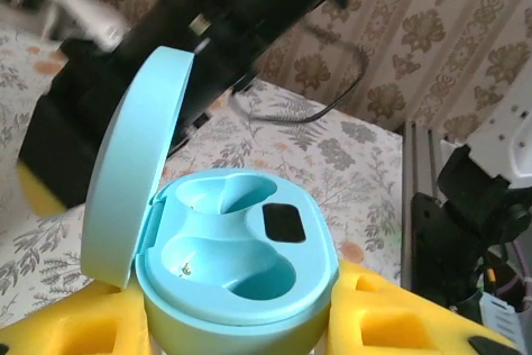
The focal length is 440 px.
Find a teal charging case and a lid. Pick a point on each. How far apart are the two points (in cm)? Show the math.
Teal charging case: at (228, 248), depth ≈ 8.7 cm
Lid: at (140, 130), depth ≈ 6.4 cm
Gap in the image plane ≈ 2.7 cm
Depth gap = 8.7 - 6.4 = 2.3 cm
Total distance = √(gap in the image plane² + depth gap²) = √(2.7² + 2.3²) = 3.5 cm
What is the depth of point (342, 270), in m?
0.082
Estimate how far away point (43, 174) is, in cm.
21.3
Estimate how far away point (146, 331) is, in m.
0.067
